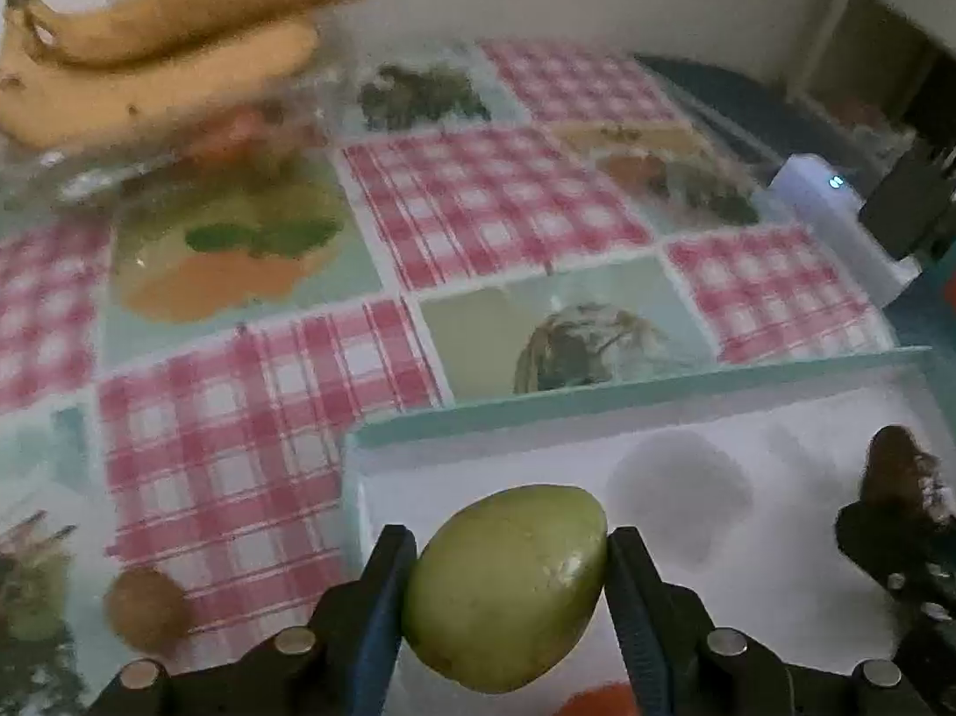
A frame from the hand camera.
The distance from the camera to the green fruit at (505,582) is 9.5 cm.
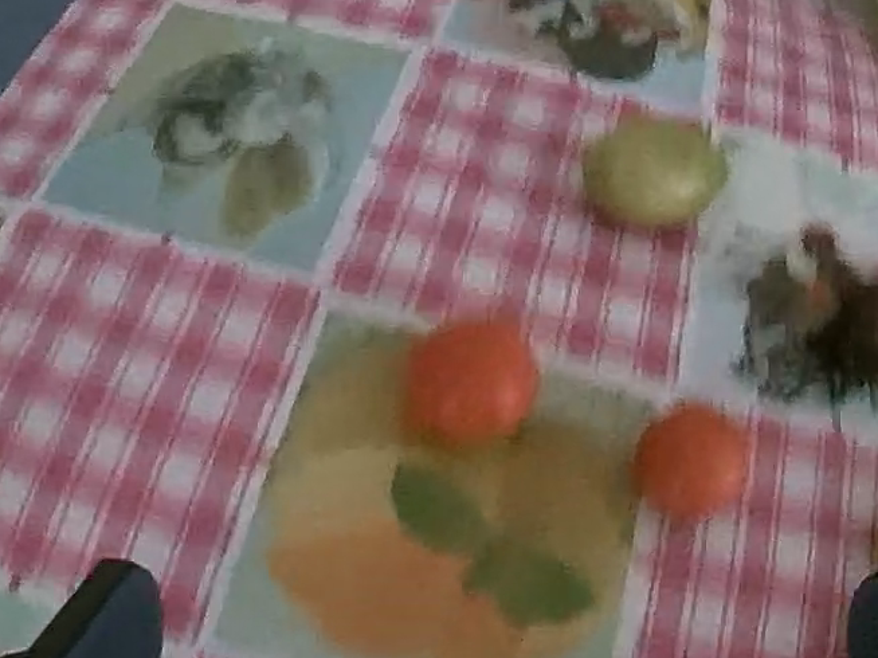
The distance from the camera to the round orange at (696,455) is 23.9 cm.
